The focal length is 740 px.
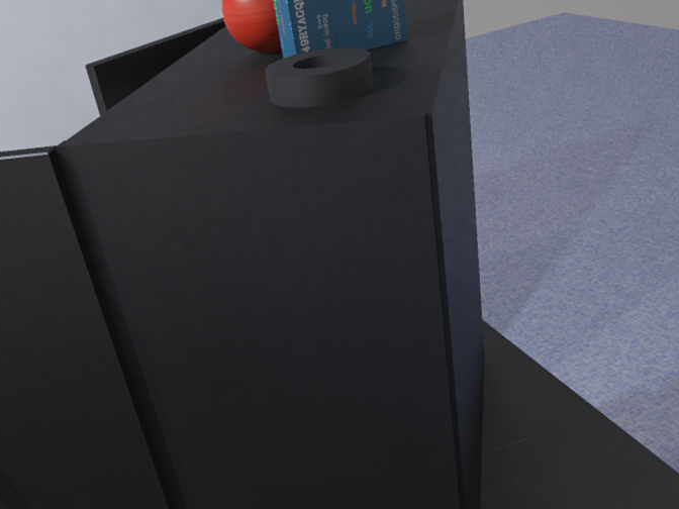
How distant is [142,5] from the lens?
118.7 cm

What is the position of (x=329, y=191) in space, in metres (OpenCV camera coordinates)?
(-0.006, -0.037, 0.438)

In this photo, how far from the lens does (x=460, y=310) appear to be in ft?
1.87

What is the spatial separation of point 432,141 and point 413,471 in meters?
0.25

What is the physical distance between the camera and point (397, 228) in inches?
17.41

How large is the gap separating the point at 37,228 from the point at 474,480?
0.43 metres

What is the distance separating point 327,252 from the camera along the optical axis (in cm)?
45.9

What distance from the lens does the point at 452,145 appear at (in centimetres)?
54.6

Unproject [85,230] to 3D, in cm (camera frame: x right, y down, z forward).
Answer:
(-16.9, -1.6, 48.5)

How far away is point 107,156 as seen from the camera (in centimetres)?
45.4

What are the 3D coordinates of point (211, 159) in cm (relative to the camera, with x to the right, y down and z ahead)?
(-7.7, -5.7, 44.2)

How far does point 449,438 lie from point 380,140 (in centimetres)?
22.0

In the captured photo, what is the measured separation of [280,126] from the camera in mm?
427

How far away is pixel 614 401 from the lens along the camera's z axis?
207.8 centimetres

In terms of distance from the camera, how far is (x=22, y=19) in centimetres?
112.1
